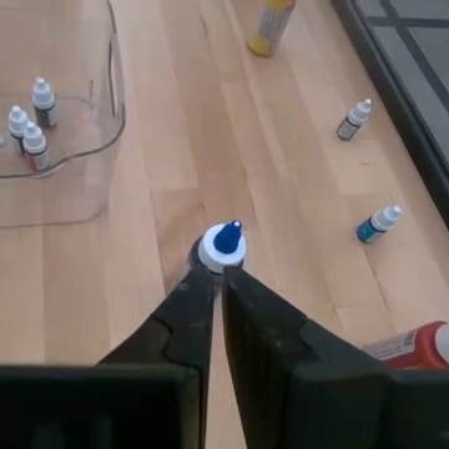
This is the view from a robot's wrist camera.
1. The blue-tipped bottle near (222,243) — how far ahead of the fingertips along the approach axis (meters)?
~0.123 m
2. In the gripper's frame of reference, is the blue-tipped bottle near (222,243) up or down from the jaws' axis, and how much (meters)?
down: 0.038 m
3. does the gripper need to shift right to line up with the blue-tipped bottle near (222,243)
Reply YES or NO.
YES
